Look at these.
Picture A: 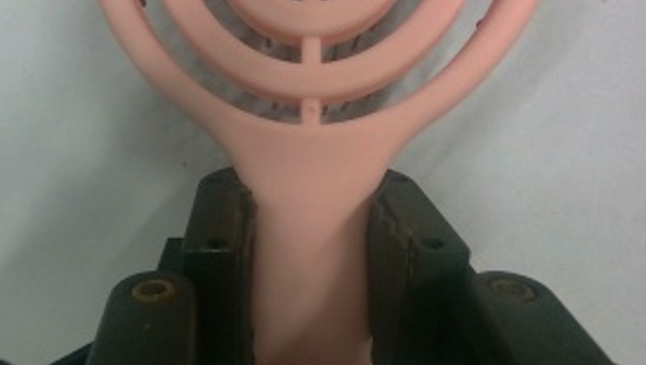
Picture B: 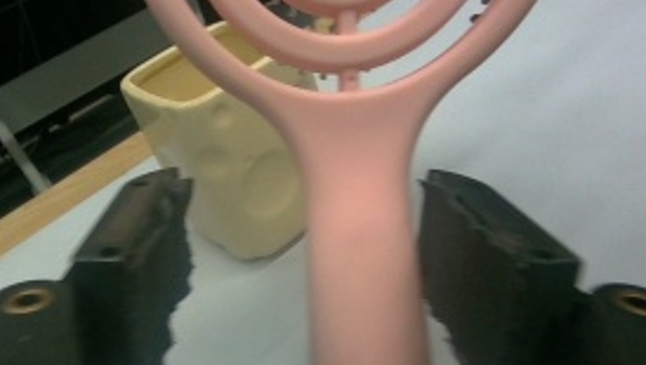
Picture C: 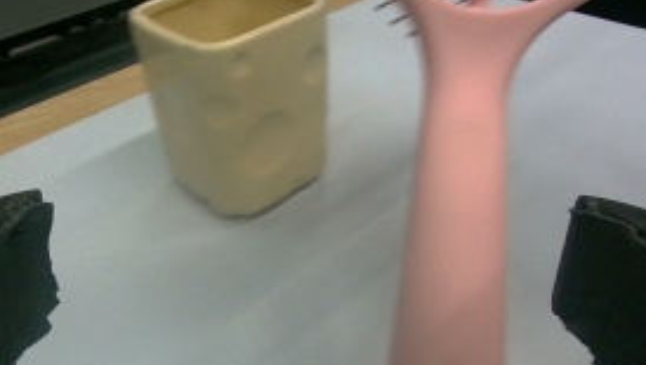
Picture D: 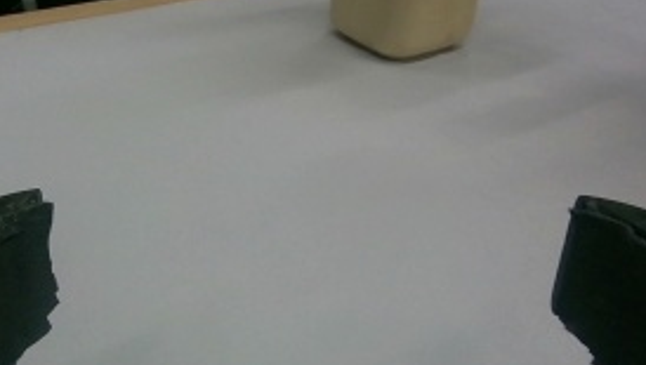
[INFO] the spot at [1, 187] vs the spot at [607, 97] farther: spot at [607, 97]
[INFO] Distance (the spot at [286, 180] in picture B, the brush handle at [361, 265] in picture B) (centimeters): 18.6
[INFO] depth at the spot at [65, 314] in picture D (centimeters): 16.7
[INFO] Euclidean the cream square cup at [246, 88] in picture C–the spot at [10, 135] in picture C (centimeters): 27.6
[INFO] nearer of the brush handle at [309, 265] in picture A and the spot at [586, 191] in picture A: brush handle at [309, 265] in picture A
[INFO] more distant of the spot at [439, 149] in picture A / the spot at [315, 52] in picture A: spot at [439, 149] in picture A
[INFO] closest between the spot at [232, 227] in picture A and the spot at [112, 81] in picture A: spot at [232, 227] in picture A
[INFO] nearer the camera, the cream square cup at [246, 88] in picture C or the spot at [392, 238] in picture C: cream square cup at [246, 88] in picture C
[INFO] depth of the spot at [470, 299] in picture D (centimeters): 19.6
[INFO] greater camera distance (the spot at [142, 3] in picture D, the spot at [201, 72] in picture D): spot at [142, 3] in picture D
